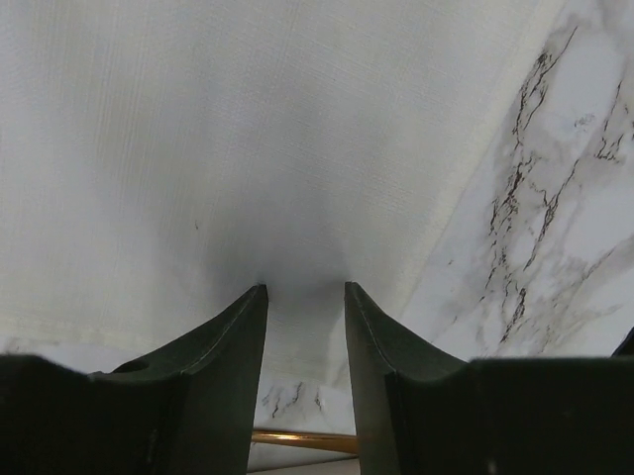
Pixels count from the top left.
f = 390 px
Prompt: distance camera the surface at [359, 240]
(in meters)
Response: The surface at [359, 240] sits about 0.148 meters away.

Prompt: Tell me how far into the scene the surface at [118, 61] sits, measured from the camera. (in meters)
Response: Estimated at 0.111 meters.

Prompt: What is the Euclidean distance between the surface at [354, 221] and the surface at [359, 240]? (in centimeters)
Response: About 0.9 centimeters.

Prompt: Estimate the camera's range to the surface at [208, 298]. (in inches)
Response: That's 5.9 inches.

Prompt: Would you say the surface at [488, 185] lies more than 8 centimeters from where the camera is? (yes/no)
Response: Yes.

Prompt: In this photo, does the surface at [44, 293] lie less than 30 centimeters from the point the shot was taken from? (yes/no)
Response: Yes.

